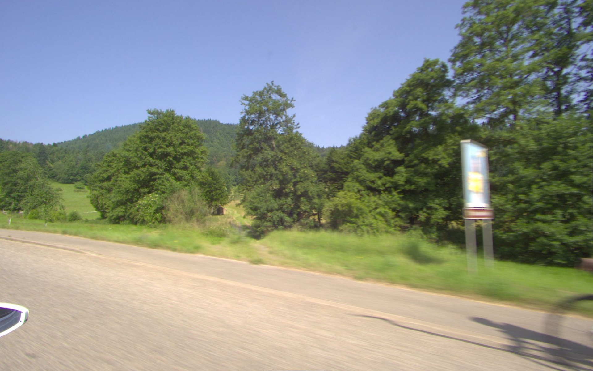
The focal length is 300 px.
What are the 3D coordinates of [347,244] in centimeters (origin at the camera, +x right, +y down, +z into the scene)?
(138, 139, 824)

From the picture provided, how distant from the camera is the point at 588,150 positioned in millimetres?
17663

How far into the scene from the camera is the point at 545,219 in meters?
17.9

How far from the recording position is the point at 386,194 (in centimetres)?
2645

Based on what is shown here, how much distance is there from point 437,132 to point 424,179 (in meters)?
4.62

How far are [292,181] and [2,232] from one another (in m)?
24.2

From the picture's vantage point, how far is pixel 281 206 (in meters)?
31.4

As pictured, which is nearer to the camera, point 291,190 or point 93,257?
point 93,257

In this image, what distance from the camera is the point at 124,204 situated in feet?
189

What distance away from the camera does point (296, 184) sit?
35501mm

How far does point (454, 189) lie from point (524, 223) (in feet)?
27.0

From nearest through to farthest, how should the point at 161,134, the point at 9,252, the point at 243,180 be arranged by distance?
1. the point at 9,252
2. the point at 243,180
3. the point at 161,134

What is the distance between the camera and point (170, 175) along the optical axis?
5110 centimetres

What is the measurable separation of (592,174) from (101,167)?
7109 cm

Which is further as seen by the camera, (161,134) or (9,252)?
(161,134)

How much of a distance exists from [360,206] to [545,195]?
39.7ft

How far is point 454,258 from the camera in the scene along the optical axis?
65.8 feet

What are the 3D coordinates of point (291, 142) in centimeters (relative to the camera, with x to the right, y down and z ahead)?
(-64, -513, 3320)

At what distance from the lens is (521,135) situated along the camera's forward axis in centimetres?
2106

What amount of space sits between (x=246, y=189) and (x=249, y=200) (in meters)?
1.65

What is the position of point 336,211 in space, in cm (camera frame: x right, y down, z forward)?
(340, 165, 2633)

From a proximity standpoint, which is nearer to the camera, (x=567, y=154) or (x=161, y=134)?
(x=567, y=154)

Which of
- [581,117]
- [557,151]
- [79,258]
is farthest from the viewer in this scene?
[557,151]
